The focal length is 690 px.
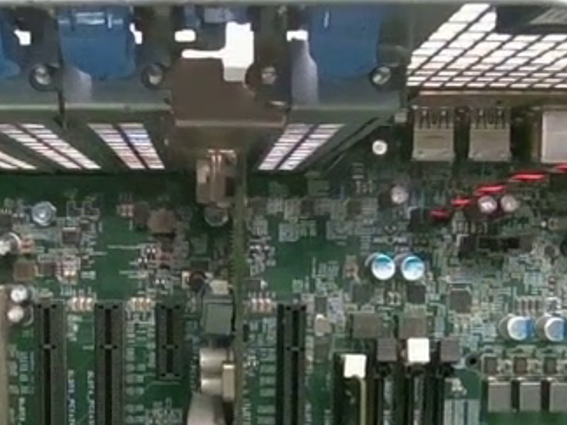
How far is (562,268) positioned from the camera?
24.7 cm

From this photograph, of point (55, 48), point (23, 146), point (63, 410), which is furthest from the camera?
point (63, 410)

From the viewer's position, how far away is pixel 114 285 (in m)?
0.230

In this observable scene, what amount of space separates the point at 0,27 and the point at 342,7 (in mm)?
55

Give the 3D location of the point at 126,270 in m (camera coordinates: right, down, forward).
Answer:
(-0.054, 0.020, 0.231)

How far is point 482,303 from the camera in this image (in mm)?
243

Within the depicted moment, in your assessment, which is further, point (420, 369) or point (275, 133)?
point (420, 369)

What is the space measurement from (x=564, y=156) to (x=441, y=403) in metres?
0.088

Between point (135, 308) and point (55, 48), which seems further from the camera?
point (135, 308)

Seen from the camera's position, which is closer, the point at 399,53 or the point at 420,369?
the point at 399,53

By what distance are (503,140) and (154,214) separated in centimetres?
11.5

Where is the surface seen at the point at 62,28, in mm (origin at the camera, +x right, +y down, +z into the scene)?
(-36, -30, 112)

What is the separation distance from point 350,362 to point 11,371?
0.114 metres

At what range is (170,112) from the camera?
0.131m

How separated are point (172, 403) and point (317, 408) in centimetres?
5.0

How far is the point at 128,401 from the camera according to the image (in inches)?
8.98

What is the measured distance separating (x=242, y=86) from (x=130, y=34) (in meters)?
0.023

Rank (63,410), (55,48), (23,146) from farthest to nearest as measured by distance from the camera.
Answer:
(63,410)
(23,146)
(55,48)

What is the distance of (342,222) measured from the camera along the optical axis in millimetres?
240

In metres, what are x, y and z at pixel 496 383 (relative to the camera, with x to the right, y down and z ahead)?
(0.071, 0.058, 0.237)

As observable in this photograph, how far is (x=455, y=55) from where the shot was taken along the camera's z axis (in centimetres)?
17.3

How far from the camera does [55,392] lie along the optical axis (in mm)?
224

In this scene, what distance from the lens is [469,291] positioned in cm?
24.3
